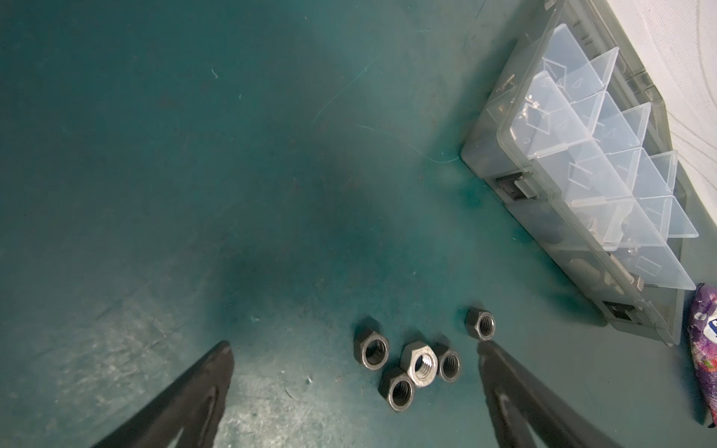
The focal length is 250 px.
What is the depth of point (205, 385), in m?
0.078
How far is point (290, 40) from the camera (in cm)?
17.3
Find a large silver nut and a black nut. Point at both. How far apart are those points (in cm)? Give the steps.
Large silver nut: pixel (419, 361), depth ~ 18.4 cm
Black nut: pixel (449, 360), depth ~ 19.0 cm
Offset in the image plane ~ 2.4 cm
Depth offset = 19.0 - 18.4 = 0.6 cm
Distance = sqrt(offset in the image plane**2 + depth offset**2) = sqrt(2.4**2 + 0.6**2) = 2.5 cm
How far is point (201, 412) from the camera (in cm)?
7.8
